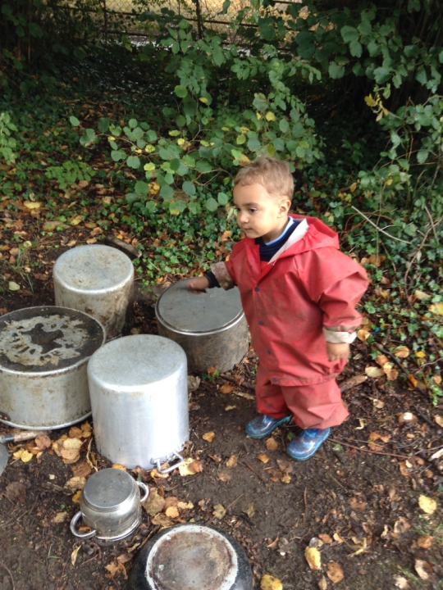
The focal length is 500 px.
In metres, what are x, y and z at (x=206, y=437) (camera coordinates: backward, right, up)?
(-3.08, -0.09, -0.87)

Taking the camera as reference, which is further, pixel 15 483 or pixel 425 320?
pixel 425 320

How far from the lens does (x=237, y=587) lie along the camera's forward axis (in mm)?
2211

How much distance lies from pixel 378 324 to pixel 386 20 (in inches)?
108

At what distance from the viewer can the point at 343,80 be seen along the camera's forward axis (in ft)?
20.5

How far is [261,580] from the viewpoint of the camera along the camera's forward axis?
2352 millimetres

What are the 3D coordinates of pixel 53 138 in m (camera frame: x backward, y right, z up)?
(-6.50, -2.16, 2.01)

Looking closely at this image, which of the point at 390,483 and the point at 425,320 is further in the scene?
the point at 425,320

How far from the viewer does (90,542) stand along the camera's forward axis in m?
2.49

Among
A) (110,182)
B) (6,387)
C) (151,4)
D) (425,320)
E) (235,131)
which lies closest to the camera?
(6,387)

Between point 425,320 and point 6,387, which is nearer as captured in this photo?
point 6,387

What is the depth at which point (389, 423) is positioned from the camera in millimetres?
3160

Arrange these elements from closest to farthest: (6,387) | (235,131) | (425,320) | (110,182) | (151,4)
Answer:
(6,387) → (425,320) → (235,131) → (110,182) → (151,4)

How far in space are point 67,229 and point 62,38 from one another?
5308mm

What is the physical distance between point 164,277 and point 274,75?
1966 mm

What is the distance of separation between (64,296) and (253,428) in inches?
60.0

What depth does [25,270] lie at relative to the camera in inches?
171

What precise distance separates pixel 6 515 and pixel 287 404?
1603 mm

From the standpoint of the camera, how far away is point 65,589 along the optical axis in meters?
2.32

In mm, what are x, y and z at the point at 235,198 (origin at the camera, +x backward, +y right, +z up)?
(-2406, 65, 460)

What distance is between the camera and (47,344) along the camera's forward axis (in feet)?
9.93

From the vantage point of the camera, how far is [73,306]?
11.2 ft

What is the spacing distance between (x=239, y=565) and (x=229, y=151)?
303cm
